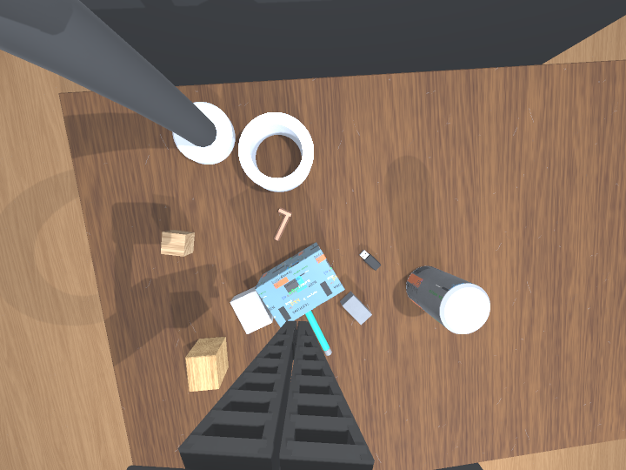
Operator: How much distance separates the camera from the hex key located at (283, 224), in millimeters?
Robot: It's roughly 399 mm from the lens.
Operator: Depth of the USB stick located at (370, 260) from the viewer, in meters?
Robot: It's about 0.415 m away.
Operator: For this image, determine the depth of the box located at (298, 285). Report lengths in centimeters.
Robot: 34.4 cm from the camera.
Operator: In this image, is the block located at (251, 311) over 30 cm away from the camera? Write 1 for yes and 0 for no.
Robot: 1
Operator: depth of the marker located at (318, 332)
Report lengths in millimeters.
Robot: Roughly 421 mm from the viewpoint.
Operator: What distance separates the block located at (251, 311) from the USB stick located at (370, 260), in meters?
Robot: Roughly 0.218 m in a straight line.
